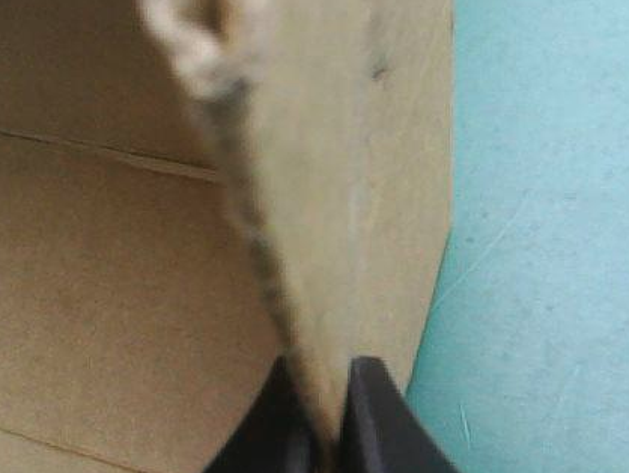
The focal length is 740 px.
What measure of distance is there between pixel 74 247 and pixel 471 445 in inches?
5.27

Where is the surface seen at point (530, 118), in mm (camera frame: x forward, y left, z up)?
(245, -72, 39)

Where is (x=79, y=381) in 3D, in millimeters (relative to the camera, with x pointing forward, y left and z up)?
(232, 72, -45)

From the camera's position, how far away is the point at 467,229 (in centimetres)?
23.7

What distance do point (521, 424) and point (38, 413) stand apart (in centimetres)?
14.6

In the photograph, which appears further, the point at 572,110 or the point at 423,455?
the point at 572,110

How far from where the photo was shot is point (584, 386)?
216mm

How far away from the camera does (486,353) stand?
0.737 feet

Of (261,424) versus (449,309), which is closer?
(261,424)

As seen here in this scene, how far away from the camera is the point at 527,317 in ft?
0.739

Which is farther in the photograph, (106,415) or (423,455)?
(106,415)

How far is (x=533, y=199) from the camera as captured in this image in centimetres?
23.6

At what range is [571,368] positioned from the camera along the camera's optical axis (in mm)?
218

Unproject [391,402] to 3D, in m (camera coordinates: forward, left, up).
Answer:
(0.102, -0.011, -0.023)

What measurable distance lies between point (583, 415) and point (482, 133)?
93mm

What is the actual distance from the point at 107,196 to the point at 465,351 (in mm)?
120

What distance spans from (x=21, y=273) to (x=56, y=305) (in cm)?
1.5

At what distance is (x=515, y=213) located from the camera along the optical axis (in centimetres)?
23.6

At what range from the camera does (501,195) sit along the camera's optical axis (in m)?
0.239

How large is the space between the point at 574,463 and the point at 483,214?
7.8cm

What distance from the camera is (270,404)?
0.329 feet
